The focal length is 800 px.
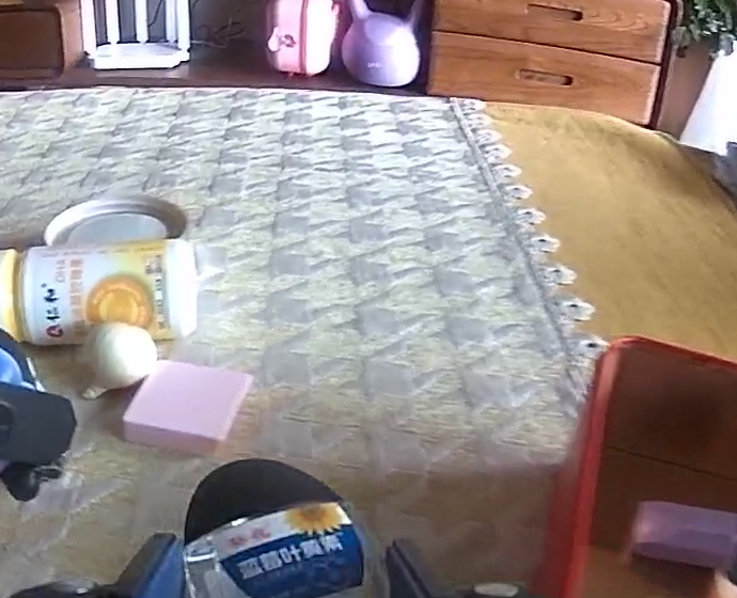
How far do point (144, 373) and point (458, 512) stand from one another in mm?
137

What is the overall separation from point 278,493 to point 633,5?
1.630 meters

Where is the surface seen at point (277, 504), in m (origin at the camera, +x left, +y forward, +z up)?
(0.017, 0.143, -0.038)

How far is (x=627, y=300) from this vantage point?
0.417m

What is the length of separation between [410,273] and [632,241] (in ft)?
0.512

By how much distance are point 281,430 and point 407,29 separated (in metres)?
1.466

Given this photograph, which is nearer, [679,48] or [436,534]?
[436,534]

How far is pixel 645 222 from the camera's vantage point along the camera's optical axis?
505 mm

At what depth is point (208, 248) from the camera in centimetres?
42.9

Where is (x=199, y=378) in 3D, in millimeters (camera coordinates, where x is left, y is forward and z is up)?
(68, 316, -32)

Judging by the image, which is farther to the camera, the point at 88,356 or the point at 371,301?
the point at 371,301

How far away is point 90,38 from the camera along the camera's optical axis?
69.44 inches

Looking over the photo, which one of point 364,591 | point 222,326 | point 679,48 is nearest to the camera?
point 364,591

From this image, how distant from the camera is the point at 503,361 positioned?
0.361m

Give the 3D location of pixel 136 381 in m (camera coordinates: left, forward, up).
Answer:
(0.094, 0.314, -0.033)

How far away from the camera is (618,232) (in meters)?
0.487

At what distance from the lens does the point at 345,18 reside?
5.502 feet

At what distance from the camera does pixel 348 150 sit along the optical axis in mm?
557

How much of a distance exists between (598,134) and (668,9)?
1096mm

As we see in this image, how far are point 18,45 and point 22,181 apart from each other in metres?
1.405

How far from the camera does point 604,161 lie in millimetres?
589

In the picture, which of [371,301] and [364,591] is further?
[371,301]

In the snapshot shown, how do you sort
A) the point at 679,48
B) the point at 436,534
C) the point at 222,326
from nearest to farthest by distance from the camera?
1. the point at 436,534
2. the point at 222,326
3. the point at 679,48
